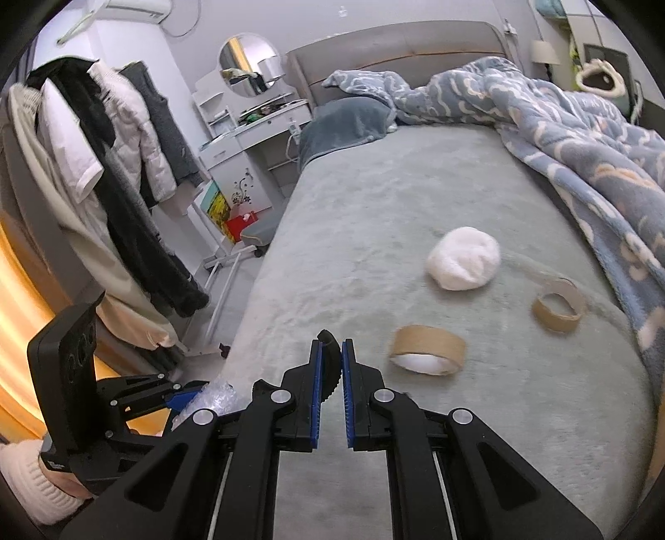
Is the grey pillow at pixel (345, 124) nearer the camera than the white desk at pixel (258, 137), or is it the reverse? Out of the grey pillow at pixel (345, 124) and the white desk at pixel (258, 137), closest to the camera is the grey pillow.
Find the depth of the white fluffy ball at pixel (464, 259). In meters, please. No need to be exact. As far as I can tell, the white fluffy ball at pixel (464, 259) is 0.21 m from the camera.
Please compare the surface at (467, 179) and the surface at (384, 312) and say which is nearer to the camera. Weighing the surface at (467, 179) against the surface at (384, 312) for camera distance, the nearer is the surface at (384, 312).
Tell me the distance from the viewpoint to the brown tape roll at pixel (428, 344). In meters, please. No need to be exact. The camera sees the brown tape roll at pixel (428, 344) at a depth of 0.16 m.
How far are the white fluffy ball at pixel (464, 259) and the grey pillow at pixel (345, 124) from each other in meters? No need to be exact. Straight-line distance, the white fluffy ball at pixel (464, 259) to the grey pillow at pixel (345, 124): 0.86 m.
closer one? the surface at (191, 333) / the surface at (342, 267) Between the surface at (191, 333) and the surface at (342, 267), the one that comes first in depth is the surface at (342, 267).
So how far is the white desk at pixel (258, 137) from the brown tape roll at pixel (428, 344) in meters? No need to be exact. Taking depth into account, the white desk at pixel (258, 137) and the brown tape roll at pixel (428, 344) are 1.61 m apart.
I wonder if the surface at (263, 244) is further away from the camera than the surface at (489, 256). Reply YES or NO. YES
